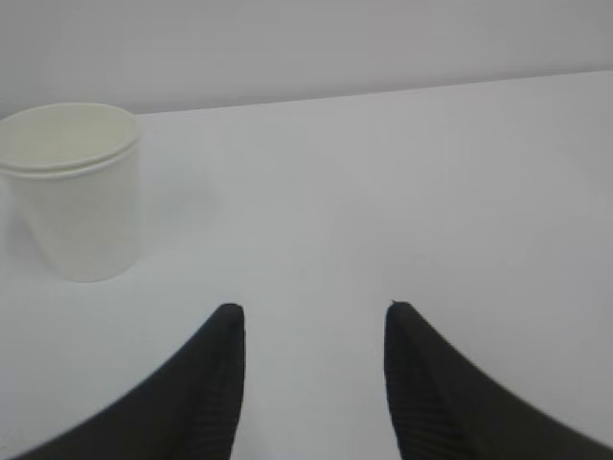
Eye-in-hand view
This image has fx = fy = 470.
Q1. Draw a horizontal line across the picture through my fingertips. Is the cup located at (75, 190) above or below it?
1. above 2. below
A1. 1. above

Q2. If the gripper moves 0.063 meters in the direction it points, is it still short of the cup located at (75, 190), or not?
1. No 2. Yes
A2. 2. Yes

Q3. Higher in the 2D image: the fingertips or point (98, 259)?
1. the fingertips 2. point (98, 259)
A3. 2. point (98, 259)

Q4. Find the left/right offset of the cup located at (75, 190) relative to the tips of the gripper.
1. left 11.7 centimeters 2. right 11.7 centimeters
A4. 1. left 11.7 centimeters

